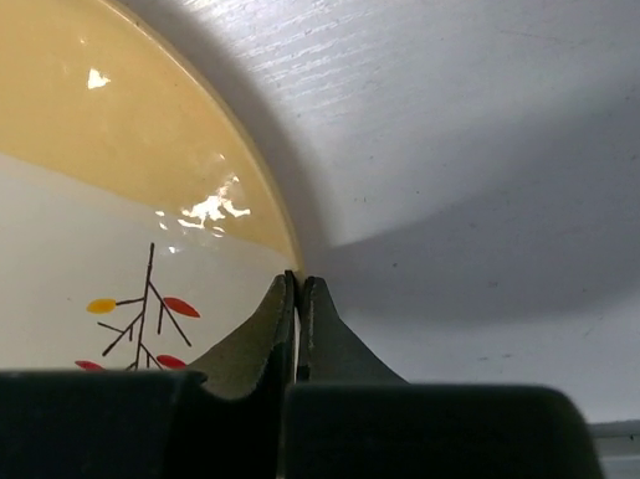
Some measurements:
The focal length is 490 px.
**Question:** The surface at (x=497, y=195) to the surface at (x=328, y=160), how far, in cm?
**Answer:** ~4.8 cm.

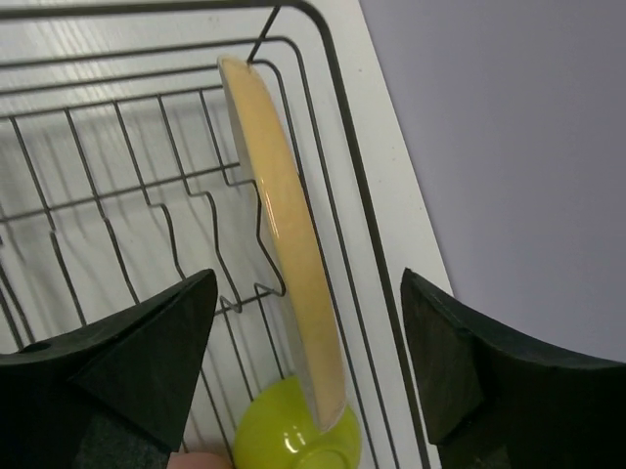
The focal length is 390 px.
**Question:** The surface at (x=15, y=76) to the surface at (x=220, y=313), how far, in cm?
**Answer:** ~22.2 cm.

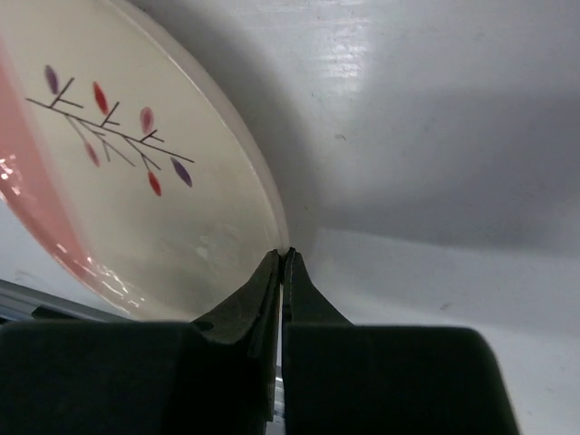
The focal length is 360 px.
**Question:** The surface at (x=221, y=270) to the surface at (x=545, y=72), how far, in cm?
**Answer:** ~16.4 cm.

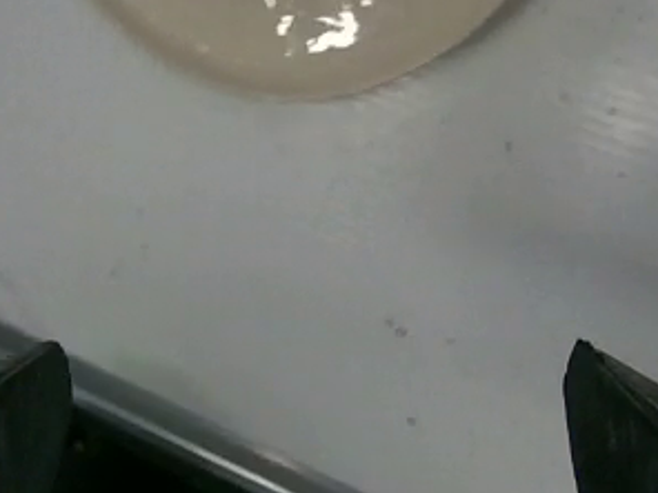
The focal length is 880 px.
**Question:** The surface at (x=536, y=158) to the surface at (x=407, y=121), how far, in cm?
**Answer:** ~4.5 cm.

